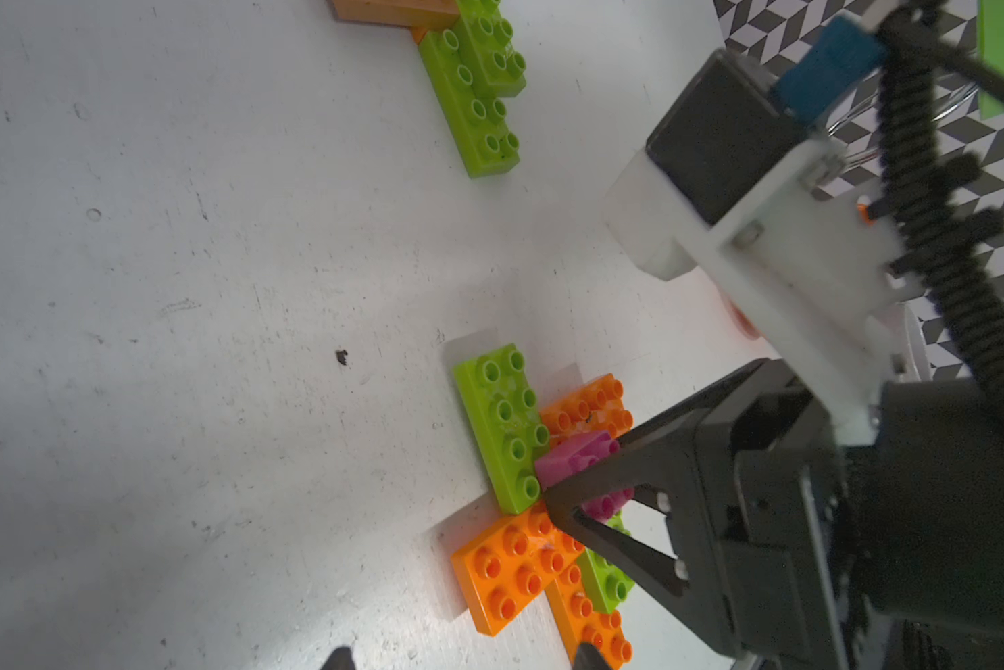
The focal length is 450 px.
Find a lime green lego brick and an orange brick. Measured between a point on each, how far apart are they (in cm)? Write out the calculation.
Lime green lego brick: at (499, 399), depth ≈ 19.3 cm
Orange brick: at (513, 560), depth ≈ 18.6 cm
Difference across the image ≈ 6.1 cm
Depth difference = 19.3 - 18.6 = 0.7 cm
Distance = √(difference across the image² + depth difference²) = √(6.1² + 0.7²) = 6.1 cm
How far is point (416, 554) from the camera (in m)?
0.18
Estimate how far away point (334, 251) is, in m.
0.18
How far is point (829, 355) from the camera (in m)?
0.11
